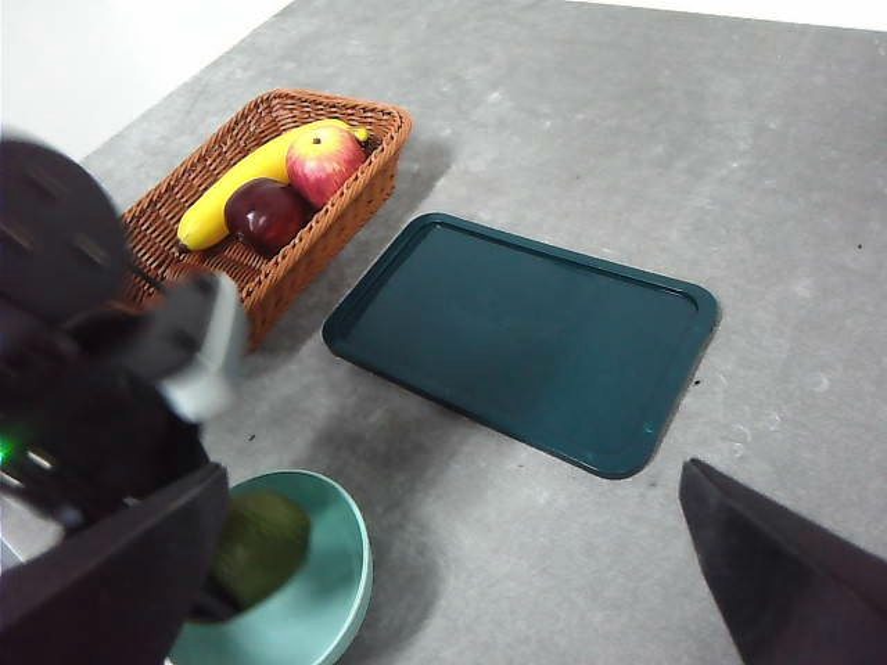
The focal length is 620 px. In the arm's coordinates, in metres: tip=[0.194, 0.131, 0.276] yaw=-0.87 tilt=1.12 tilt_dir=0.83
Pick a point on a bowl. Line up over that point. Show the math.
Bowl: pixel (306, 624)
Spot straight below the gripper: below the image
Offset right in the image ≈ -0.148 m
Offset up in the image ≈ 0.056 m
Image right, in the arm's axes = (cos(yaw), sin(yaw)) = (cos(-0.87), sin(-0.87)) = (0.645, -0.764)
Image up, in the arm's axes = (-sin(yaw), cos(yaw)) = (0.764, 0.645)
Move = offset right · image right + offset up · image up = -0.148 · (0.645, -0.764) + 0.056 · (0.764, 0.645) = (-0.053, 0.149) m
Goal = tip + move = (0.194, 0.131) + (-0.053, 0.149) = (0.141, 0.280) m
Length of the move = √((-0.053)² + 0.149²) = 0.158 m
Already lined up (within 0.02 m)? 0.158 ≥ 0.02, so no
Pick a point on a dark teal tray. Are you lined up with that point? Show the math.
Dark teal tray: pixel (564, 349)
Spot straight below the gripper: below the image
Offset right in the image ≈ 0.019 m
Offset up in the image ≈ 0.229 m
Image right, in the arm's axes = (cos(yaw), sin(yaw)) = (cos(-0.87), sin(-0.87)) = (0.645, -0.764)
Image up, in the arm's axes = (-sin(yaw), cos(yaw)) = (0.764, 0.645)
Move = offset right · image right + offset up · image up = 0.019 · (0.645, -0.764) + 0.229 · (0.764, 0.645) = (0.187, 0.133) m
Goal = tip + move = (0.194, 0.131) + (0.187, 0.133) = (0.381, 0.264) m
Length of the move = √(0.187² + 0.133²) = 0.229 m
Lined up (within 0.02 m)? 0.229 ≥ 0.02, so no
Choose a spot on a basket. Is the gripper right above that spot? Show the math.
Basket: pixel (269, 283)
Spot straight below the gripper: below the image
Offset right in the image ≈ -0.187 m
Offset up in the image ≈ 0.275 m
Image right, in the arm's axes = (cos(yaw), sin(yaw)) = (cos(-0.87), sin(-0.87)) = (0.645, -0.764)
Image up, in the arm's axes = (-sin(yaw), cos(yaw)) = (0.764, 0.645)
Move = offset right · image right + offset up · image up = -0.187 · (0.645, -0.764) + 0.275 · (0.764, 0.645) = (0.089, 0.320) m
Goal = tip + move = (0.194, 0.131) + (0.089, 0.320) = (0.283, 0.451) m
Length of the move = √(0.089² + 0.320²) = 0.332 m
Lined up (within 0.02 m)? 0.332 ≥ 0.02, so no
